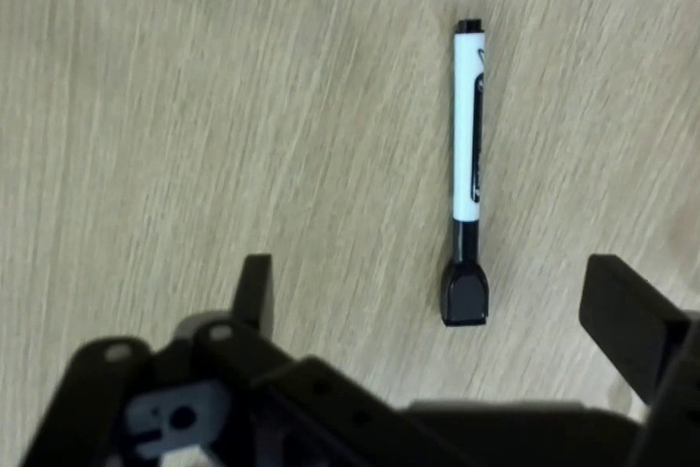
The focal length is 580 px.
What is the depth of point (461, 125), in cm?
21.3
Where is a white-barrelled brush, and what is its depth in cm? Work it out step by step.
Position in the image: (466, 173)
Opposite edges: (464, 19), (464, 326)
Size in the image = 326 - 19 = 307 px
Real size: about 12.0 cm
Depth = focal length * real size / size in the image = 580 * 12.0 / 307 = 22.7 cm
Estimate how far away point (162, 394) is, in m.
0.110
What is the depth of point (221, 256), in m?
0.234
